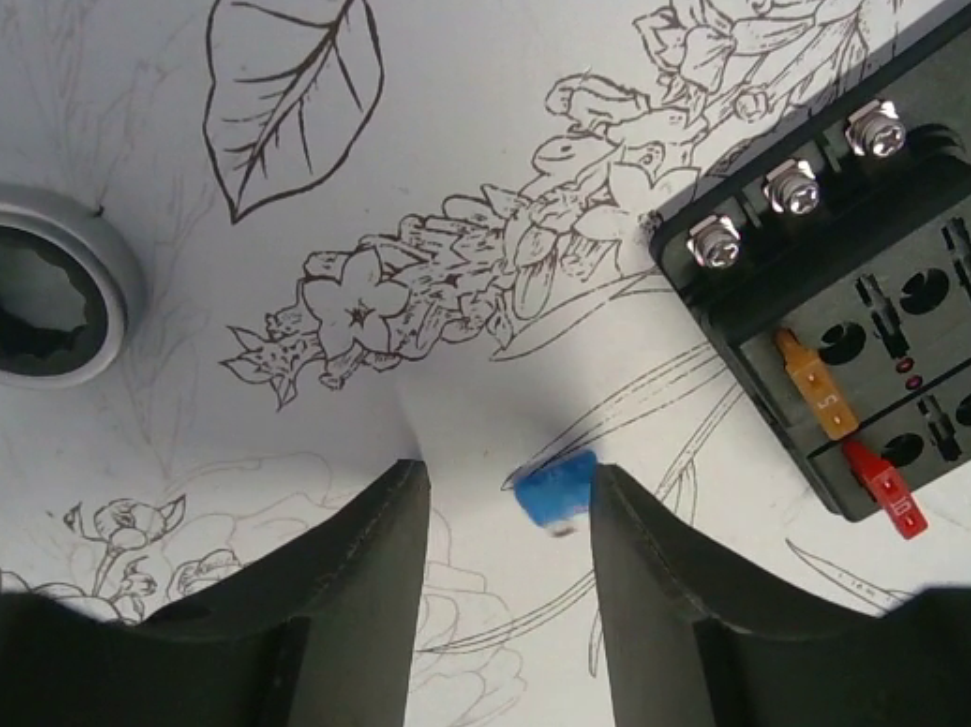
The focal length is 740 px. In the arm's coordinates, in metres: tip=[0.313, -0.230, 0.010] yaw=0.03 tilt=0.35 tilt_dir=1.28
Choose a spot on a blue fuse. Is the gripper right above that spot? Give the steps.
Blue fuse: at (553, 493)
Spot straight below the gripper: (481, 460)
Offset right in the picture ≈ 0.015 m
Offset up in the picture ≈ -0.006 m
Picture right, in the arm's axes = (cos(yaw), sin(yaw)) = (cos(0.03), sin(0.03)) = (1.000, 0.030)
Picture up, in the arm's axes = (-sin(yaw), cos(yaw)) = (-0.030, 1.000)
Move = offset right × picture right + offset up × picture up = 0.015 × (1.000, 0.030) + (-0.006) × (-0.030, 1.000) = (0.015, -0.006) m
New position = tip + move = (0.313, -0.230) + (0.015, -0.006) = (0.328, -0.236) m
Distance to move = √(0.015² + (-0.006)²) = 0.016 m
Lined up (within 0.02 m)? 0.016 < 0.02, so yes
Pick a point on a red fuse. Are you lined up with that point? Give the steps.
Red fuse: at (878, 474)
Spot straight below the gripper: (481, 460)
Offset right in the picture ≈ 0.066 m
Offset up in the picture ≈ 0.014 m
Picture right, in the arm's axes = (cos(yaw), sin(yaw)) = (cos(0.03), sin(0.03)) = (1.000, 0.030)
Picture up, in the arm's axes = (-sin(yaw), cos(yaw)) = (-0.030, 1.000)
Move = offset right × picture right + offset up × picture up = 0.066 × (1.000, 0.030) + 0.014 × (-0.030, 1.000) = (0.066, 0.016) m
New position = tip + move = (0.313, -0.230) + (0.066, 0.016) = (0.379, -0.214) m
Distance to move = √(0.066² + 0.016²) = 0.068 m
Lined up (within 0.02 m)? 0.068 ≥ 0.02, so no
